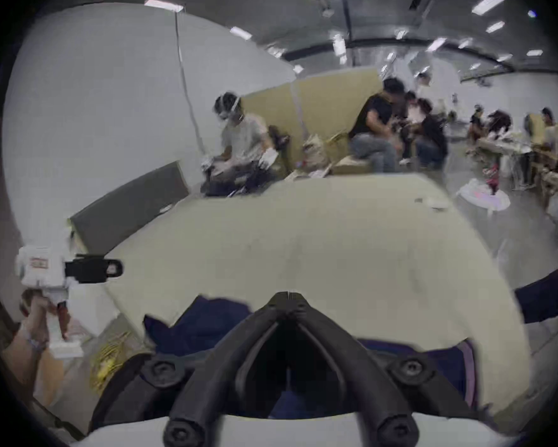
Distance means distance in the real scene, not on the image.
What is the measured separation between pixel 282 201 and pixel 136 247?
94.0 centimetres

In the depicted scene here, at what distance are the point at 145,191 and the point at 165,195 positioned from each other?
0.216 metres

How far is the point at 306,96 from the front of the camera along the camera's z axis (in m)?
1.710

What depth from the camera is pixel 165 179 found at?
4.681ft

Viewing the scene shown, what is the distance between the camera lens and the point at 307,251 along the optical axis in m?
0.519

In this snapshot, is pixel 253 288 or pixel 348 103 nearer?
pixel 253 288

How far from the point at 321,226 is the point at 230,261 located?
0.330 meters

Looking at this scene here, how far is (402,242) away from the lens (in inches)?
17.32

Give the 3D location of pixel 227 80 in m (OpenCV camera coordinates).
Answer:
(-0.807, -2.165, 2.115)

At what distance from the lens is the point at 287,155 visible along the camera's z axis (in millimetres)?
2134

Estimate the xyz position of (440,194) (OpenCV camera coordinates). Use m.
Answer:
(0.742, -0.128, 0.599)

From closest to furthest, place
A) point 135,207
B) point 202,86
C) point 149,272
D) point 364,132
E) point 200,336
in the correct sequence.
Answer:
point 200,336
point 149,272
point 135,207
point 364,132
point 202,86

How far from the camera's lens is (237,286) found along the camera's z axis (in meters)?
0.461

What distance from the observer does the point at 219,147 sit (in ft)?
6.947

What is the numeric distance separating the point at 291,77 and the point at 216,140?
4454 mm

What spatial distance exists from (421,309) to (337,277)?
0.211 metres

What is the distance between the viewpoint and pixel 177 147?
157.9 centimetres

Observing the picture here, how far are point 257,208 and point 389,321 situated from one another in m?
0.763

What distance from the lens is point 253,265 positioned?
52.5cm

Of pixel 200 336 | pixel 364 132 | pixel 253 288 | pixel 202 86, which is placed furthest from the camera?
pixel 202 86

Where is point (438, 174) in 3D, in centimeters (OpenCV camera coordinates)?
(234.5, -71.2, 188.6)
